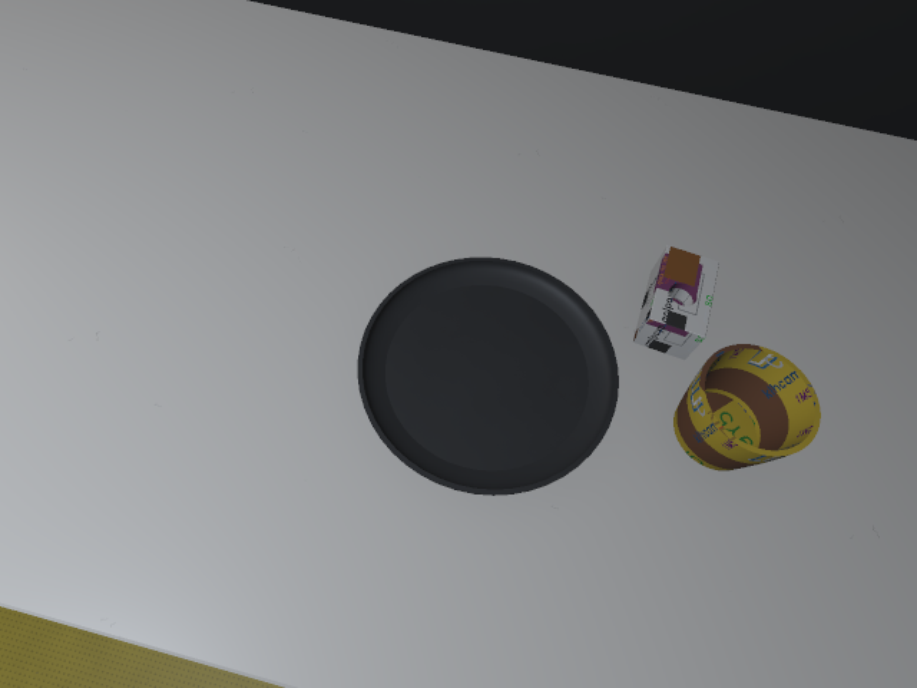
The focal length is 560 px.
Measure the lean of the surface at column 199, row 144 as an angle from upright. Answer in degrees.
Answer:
90
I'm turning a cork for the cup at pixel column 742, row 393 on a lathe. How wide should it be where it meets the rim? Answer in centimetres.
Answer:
7.4
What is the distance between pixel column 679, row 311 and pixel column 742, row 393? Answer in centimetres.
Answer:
7.9
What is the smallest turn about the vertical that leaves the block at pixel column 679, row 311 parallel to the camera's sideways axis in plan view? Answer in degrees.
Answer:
70
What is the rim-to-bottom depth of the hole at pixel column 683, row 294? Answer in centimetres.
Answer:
2.2
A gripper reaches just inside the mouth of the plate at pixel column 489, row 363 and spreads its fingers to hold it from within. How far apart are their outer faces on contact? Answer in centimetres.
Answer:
19.6
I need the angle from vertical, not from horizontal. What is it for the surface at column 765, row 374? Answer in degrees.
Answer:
7
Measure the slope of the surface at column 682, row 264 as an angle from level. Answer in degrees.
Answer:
0
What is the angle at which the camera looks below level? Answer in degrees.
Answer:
62
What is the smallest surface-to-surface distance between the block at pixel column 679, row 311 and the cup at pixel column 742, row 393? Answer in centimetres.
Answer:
2.4
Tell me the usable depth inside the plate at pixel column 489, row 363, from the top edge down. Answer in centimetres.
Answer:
1.3
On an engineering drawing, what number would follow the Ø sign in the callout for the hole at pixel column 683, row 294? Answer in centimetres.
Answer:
2.2
